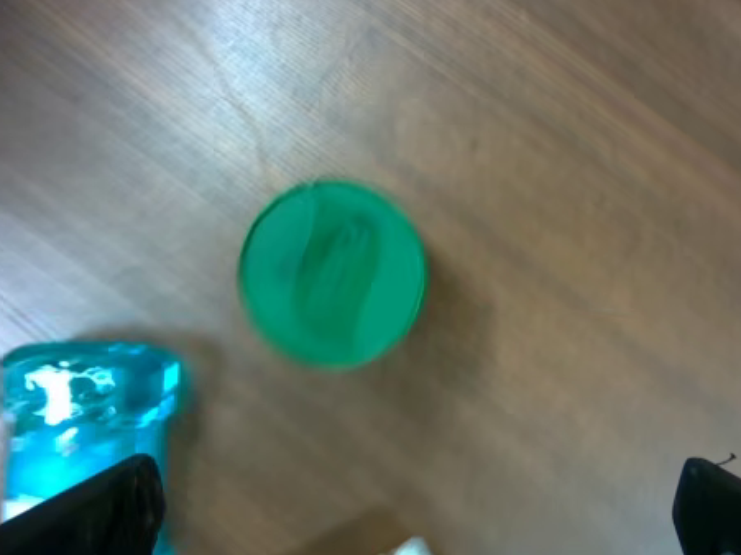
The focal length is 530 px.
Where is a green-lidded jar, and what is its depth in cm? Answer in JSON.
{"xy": [334, 258], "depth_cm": 18.1}
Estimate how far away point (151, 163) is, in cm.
26.7
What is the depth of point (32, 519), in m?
0.067
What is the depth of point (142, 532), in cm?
8.8
